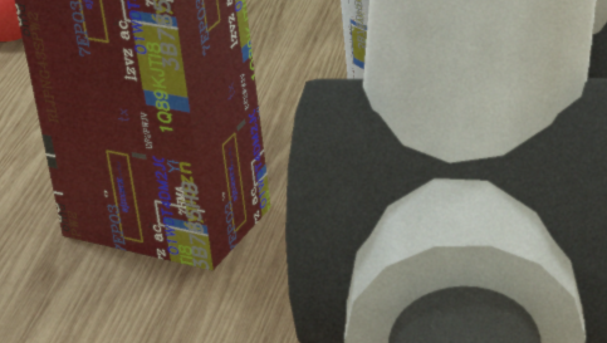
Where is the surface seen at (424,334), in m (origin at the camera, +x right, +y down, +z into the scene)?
(0.037, 0.050, 0.501)

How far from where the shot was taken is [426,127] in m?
0.545

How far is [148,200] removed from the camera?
2.648 feet

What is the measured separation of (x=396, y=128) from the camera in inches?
21.74

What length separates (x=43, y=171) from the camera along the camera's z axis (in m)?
0.909

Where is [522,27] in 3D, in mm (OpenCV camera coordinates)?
(71, -47, 530)

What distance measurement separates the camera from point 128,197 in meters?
0.813

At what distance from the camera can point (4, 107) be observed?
3.205 ft

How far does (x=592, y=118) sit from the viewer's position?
54.4cm

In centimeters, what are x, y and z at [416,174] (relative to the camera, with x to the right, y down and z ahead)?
(3.8, 0.1, 54.4)

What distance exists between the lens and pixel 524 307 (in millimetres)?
522

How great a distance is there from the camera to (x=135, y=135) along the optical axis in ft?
2.586
